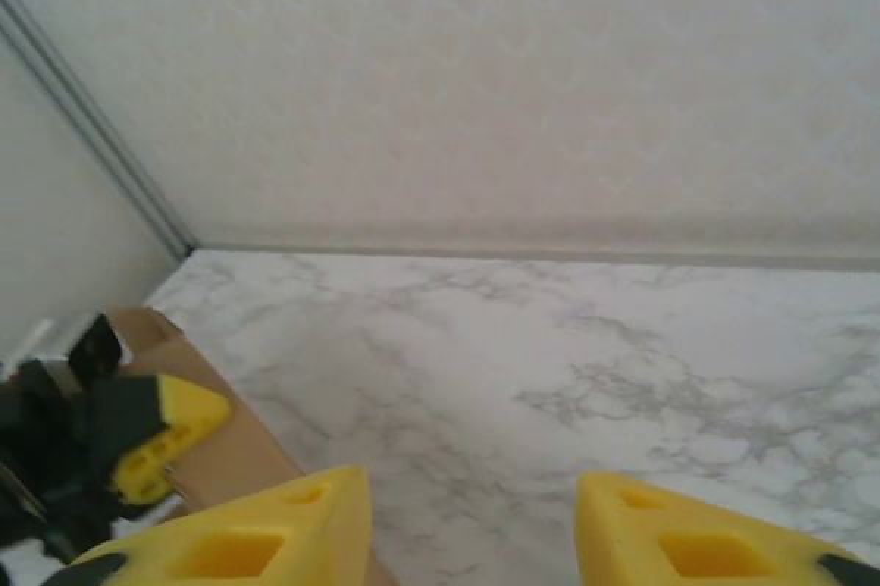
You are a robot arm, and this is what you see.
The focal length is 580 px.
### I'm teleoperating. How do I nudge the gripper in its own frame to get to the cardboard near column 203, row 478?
Left 13.5cm / down 14.0cm / forward 14.6cm

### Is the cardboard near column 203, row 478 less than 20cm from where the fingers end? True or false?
False

